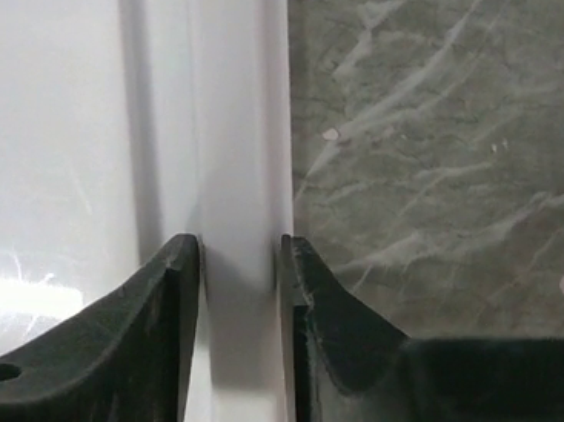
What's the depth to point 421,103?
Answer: It's 15.7 cm away.
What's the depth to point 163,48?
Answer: It's 14.5 cm away.
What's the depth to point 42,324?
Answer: It's 16.1 cm away.
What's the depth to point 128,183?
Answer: It's 15.2 cm away.
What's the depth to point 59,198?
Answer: It's 15.2 cm away.
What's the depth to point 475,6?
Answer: It's 15.1 cm away.
